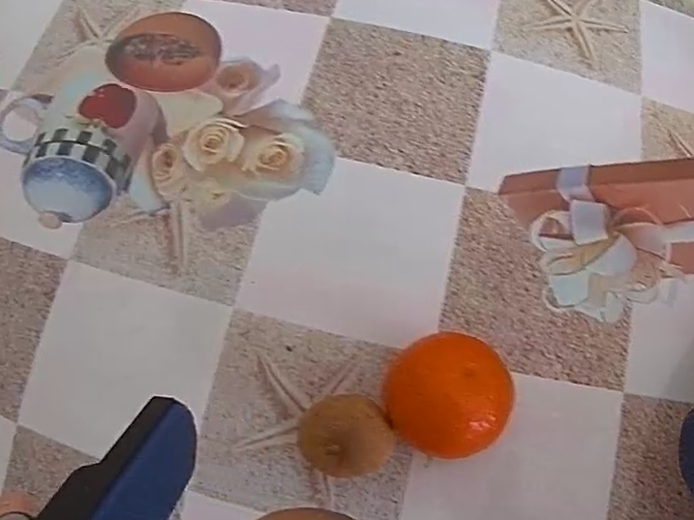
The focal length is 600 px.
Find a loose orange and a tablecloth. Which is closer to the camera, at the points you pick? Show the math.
Loose orange: at (449, 395), depth ≈ 15.5 cm
Tablecloth: at (423, 90), depth ≈ 22.3 cm
Compare the depths: 15.5 < 22.3
Closer: loose orange
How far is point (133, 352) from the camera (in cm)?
17.5
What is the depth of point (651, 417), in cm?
18.7
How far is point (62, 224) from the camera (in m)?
0.188
